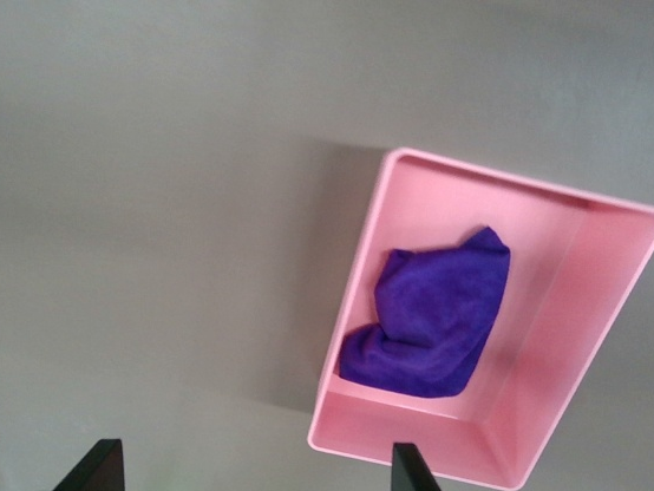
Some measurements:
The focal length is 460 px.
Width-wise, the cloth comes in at 138 millimetres.
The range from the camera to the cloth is 493 millimetres.
